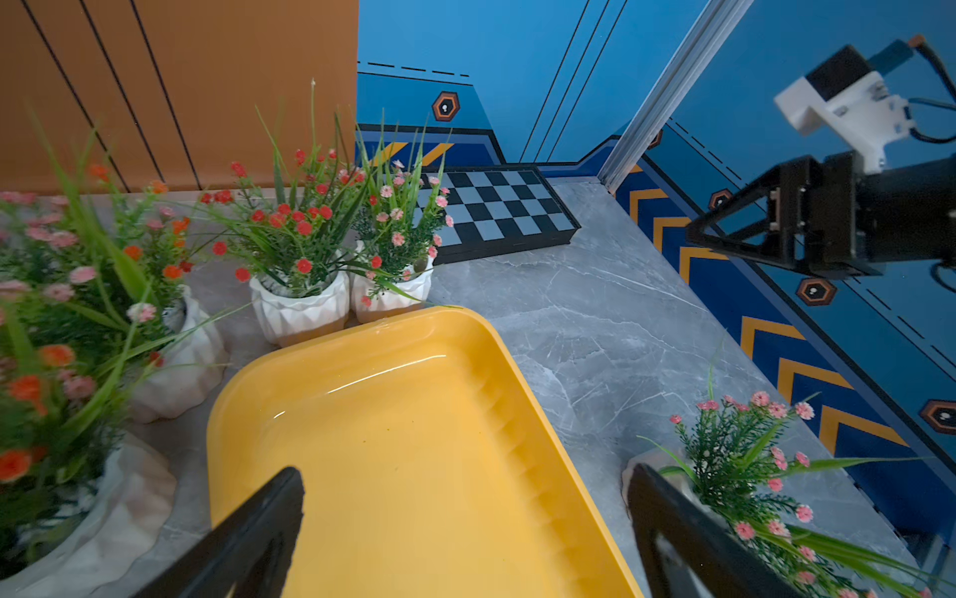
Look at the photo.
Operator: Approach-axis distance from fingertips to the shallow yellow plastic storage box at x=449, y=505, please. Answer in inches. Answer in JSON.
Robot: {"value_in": 5.1}
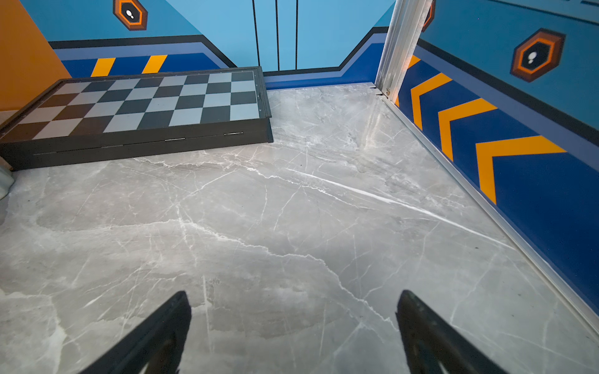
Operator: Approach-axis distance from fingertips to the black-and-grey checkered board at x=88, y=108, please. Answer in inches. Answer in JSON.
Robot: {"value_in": 8.7}
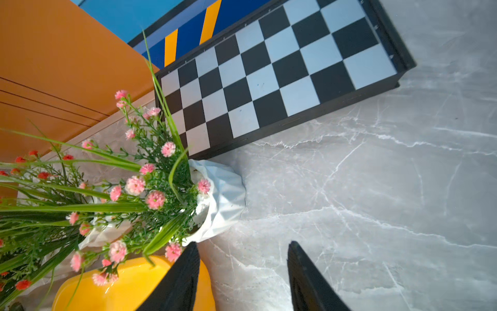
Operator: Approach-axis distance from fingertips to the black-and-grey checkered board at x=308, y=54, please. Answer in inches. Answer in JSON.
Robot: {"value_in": 6.7}
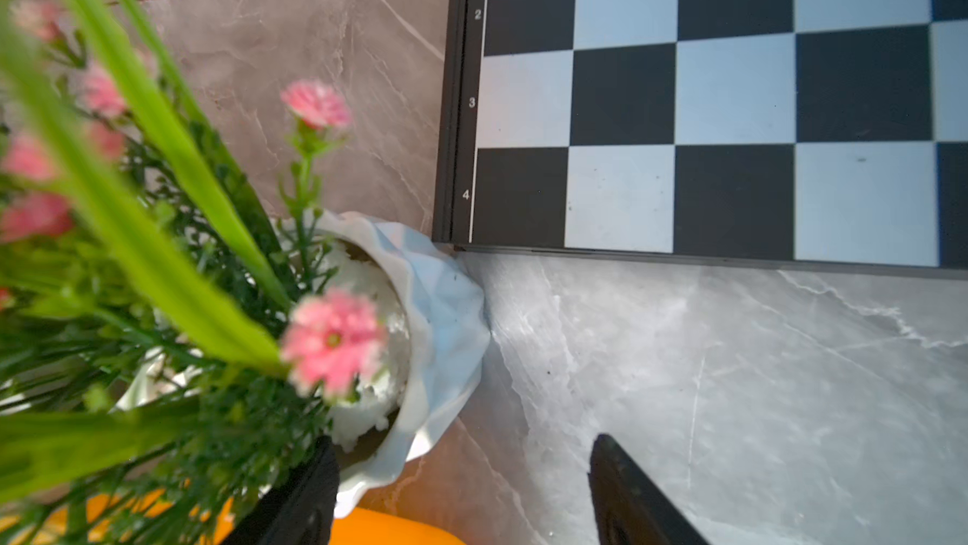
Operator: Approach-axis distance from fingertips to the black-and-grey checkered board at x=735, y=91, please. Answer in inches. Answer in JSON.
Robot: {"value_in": 2.9}
